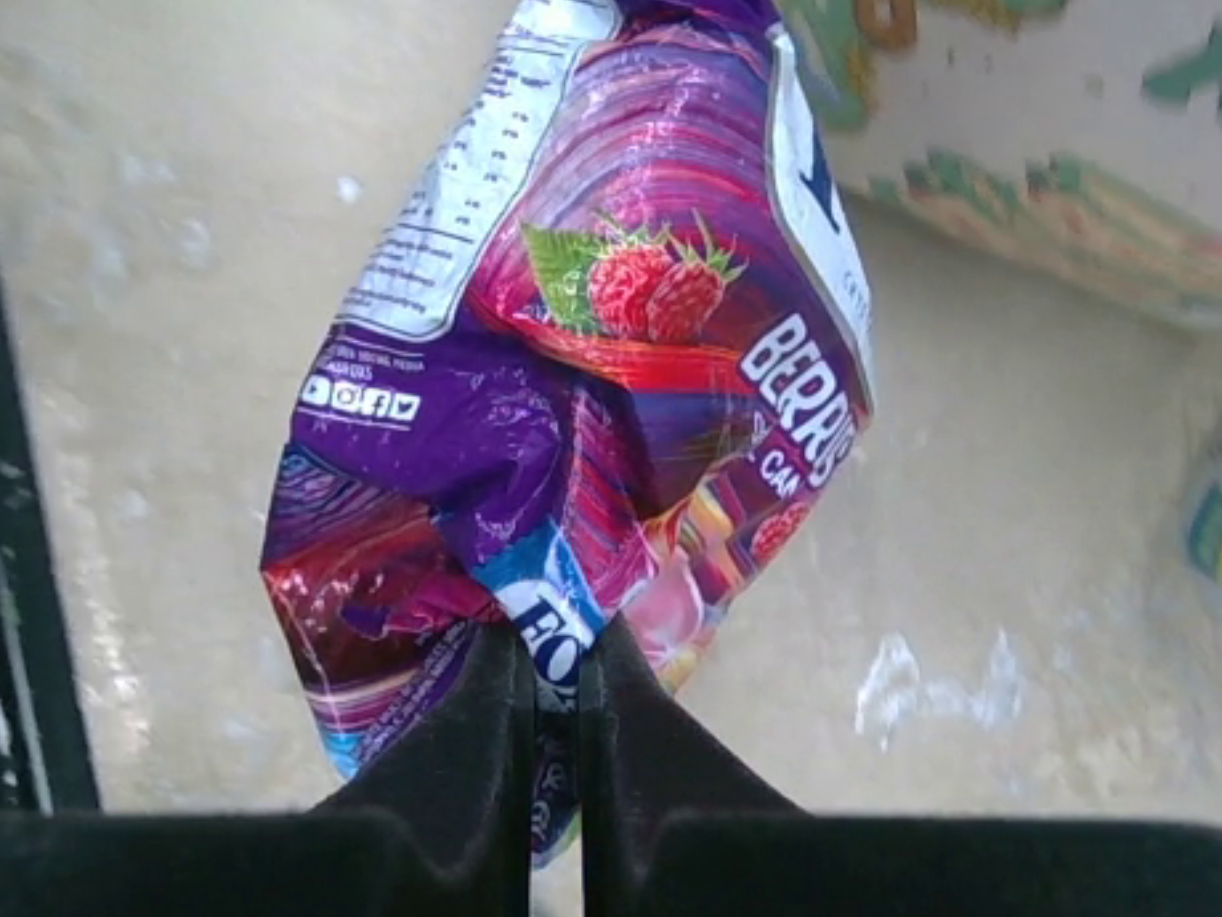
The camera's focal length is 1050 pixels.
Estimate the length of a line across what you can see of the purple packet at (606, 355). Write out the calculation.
Actual size ≈ 7.1 cm
Edge pixels: (375, 255), (843, 457)
Size in the image = √((843 - 375)² + (457 - 255)²) = 510 px
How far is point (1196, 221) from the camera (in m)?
0.199
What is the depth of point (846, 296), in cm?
14.0
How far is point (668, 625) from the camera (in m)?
0.146
